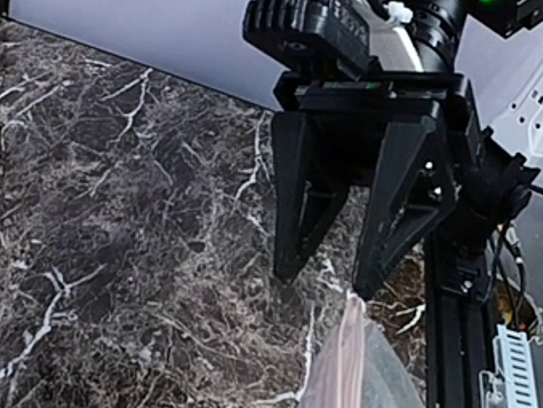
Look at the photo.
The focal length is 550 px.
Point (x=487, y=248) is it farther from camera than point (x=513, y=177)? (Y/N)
Y
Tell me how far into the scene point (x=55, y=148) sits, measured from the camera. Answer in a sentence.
Point (x=55, y=148) appears at a camera distance of 22.4 inches.
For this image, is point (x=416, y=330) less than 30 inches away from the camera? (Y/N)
Y
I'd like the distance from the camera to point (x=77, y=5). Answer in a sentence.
Point (x=77, y=5) lies at roughly 31.4 inches from the camera.
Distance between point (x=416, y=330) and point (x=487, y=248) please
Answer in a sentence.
The real-world distance between point (x=416, y=330) and point (x=487, y=248) is approximately 7.1 inches.
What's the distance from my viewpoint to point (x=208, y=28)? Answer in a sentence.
The camera sees point (x=208, y=28) at a depth of 30.5 inches.
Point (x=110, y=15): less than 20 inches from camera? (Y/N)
N
